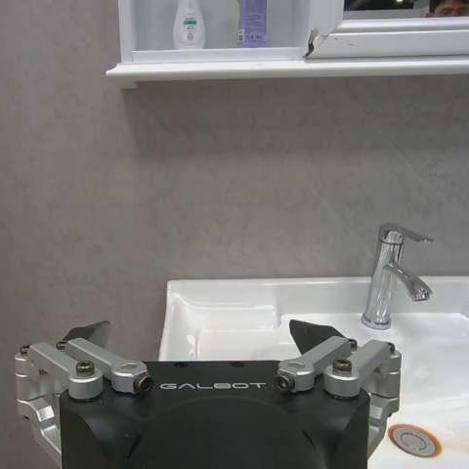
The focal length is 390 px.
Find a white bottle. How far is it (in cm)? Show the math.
Location: (189, 23)
Endpoints: (175, 24), (203, 24)
Span in the image = 203 - 175 = 28 px
Actual span ~ 4.3 cm
Depth = focal length * actual span / span in the image = 390 * 4.3 / 28 = 59.9 cm
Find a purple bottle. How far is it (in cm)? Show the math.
Location: (251, 23)
Endpoints: (239, 23), (266, 23)
Span in the image = 266 - 239 = 27 px
Actual span ~ 3.9 cm
Depth = focal length * actual span / span in the image = 390 * 3.9 / 27 = 56.3 cm
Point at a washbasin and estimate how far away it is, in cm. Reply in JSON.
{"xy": [219, 319], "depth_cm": 72.4}
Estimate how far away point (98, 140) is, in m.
0.712
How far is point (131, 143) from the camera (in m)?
0.712
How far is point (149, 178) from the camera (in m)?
0.729
